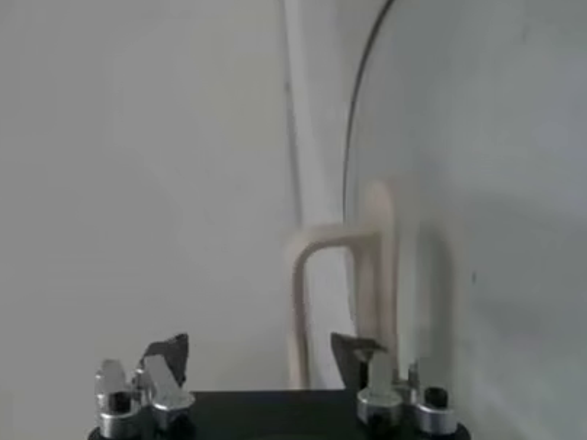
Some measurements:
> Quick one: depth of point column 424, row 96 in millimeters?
I'd estimate 222 millimetres.
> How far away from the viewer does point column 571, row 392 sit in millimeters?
148 millimetres or so.
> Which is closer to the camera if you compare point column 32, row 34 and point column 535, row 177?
Looks like point column 535, row 177.
